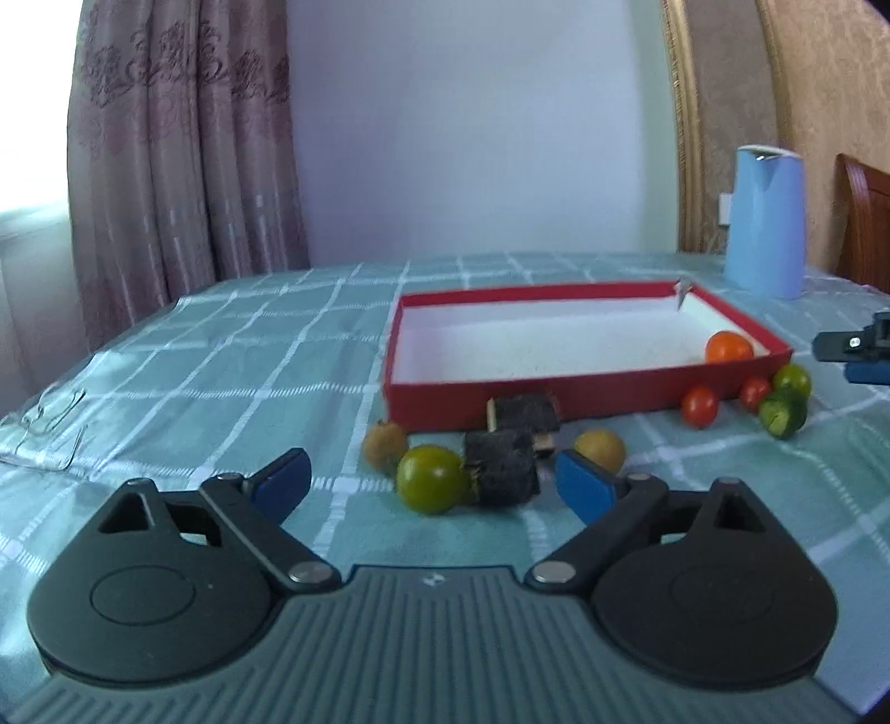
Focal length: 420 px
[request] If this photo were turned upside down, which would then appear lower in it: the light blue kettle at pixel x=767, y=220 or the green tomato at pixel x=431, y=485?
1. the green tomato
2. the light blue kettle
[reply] 2
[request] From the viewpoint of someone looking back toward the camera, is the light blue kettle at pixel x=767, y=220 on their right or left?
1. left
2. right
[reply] 1
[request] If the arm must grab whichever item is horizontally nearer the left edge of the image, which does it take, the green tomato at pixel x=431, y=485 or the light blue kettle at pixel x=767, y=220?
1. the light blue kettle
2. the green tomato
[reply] 2
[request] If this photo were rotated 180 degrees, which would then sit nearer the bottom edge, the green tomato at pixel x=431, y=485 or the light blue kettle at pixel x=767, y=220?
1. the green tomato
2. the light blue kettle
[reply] 2
